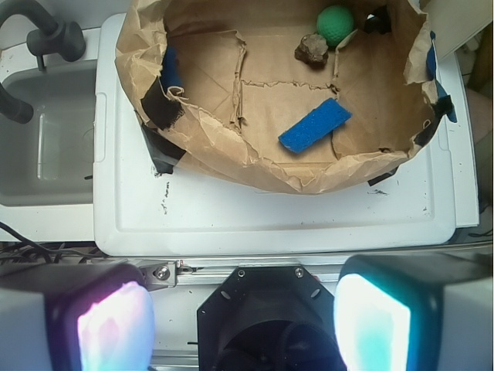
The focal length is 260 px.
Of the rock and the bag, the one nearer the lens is the bag.
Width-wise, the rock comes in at 32 millimetres.
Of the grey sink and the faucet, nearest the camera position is the faucet.
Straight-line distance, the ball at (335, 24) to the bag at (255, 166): 214 millimetres.
